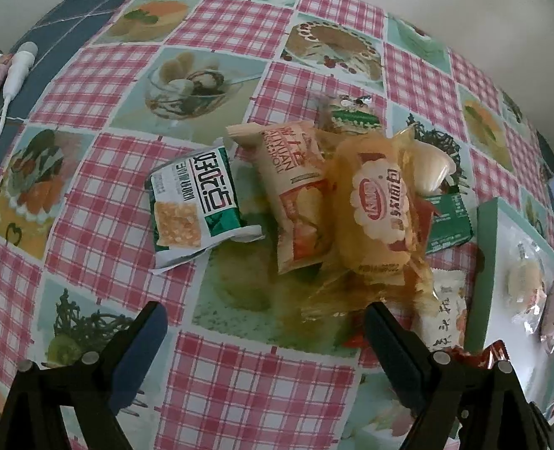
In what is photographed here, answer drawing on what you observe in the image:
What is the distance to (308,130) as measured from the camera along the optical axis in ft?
0.532

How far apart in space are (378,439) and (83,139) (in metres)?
0.352

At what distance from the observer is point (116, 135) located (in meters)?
0.174

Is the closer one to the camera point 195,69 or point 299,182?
point 299,182

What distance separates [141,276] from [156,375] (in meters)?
0.067

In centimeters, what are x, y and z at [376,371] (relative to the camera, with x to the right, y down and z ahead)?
(7.4, 10.6, 15.6)

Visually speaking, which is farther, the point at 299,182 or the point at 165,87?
the point at 165,87

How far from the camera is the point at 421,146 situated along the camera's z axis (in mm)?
174

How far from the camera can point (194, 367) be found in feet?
0.459

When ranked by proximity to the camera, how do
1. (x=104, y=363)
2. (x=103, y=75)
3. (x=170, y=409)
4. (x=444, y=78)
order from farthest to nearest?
(x=444, y=78)
(x=103, y=75)
(x=170, y=409)
(x=104, y=363)

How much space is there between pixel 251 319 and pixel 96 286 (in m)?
0.110

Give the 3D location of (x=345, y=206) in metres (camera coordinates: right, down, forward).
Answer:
(0.033, -0.009, 0.121)

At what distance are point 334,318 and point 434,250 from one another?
0.089 meters

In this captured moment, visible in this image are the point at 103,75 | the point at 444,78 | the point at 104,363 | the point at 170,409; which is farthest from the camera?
the point at 444,78

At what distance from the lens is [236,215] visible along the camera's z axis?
0.142 meters

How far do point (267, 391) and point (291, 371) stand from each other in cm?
2.1

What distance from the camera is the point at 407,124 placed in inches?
8.89

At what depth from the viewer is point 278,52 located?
0.226m

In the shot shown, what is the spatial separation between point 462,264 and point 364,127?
0.500 ft

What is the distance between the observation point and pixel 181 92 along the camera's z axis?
194mm

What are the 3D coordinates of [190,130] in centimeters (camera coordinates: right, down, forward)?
(-6.7, -7.5, 18.5)

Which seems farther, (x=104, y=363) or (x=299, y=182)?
(x=299, y=182)

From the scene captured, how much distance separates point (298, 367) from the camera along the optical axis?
0.493ft
